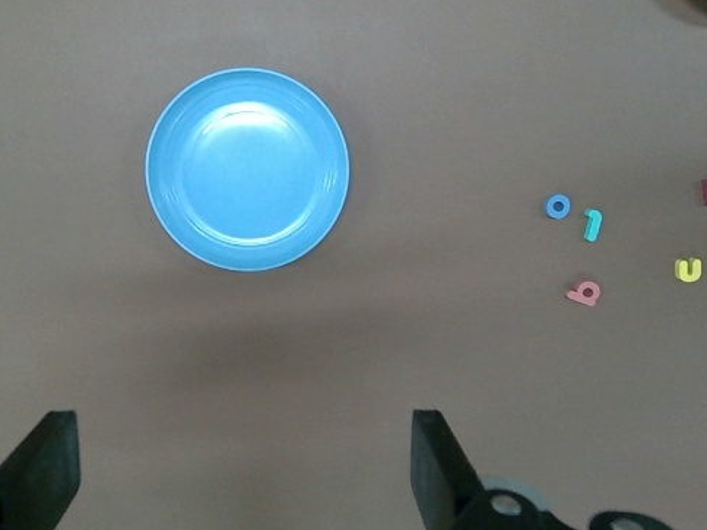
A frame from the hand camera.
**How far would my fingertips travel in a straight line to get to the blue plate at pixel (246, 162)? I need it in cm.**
roughly 41.9 cm

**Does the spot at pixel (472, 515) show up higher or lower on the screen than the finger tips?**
lower

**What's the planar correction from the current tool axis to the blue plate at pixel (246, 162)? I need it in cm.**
2.6 cm to the left / 7.3 cm up

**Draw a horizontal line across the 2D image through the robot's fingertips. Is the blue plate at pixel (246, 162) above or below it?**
above

